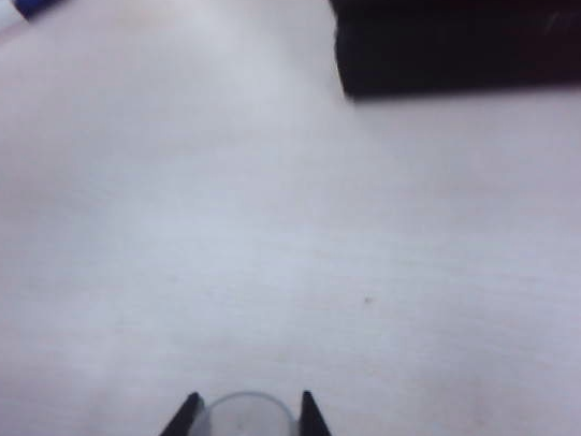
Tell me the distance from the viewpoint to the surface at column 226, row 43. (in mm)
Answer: Somewhere near 244 millimeters.
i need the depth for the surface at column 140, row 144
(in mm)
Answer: The camera is 225 millimeters from the surface at column 140, row 144.
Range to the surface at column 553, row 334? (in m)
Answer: Roughly 0.124 meters.
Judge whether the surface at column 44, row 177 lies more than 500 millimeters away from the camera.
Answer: no
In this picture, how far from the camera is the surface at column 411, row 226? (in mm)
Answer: Around 155 millimeters.
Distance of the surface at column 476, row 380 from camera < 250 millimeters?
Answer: yes
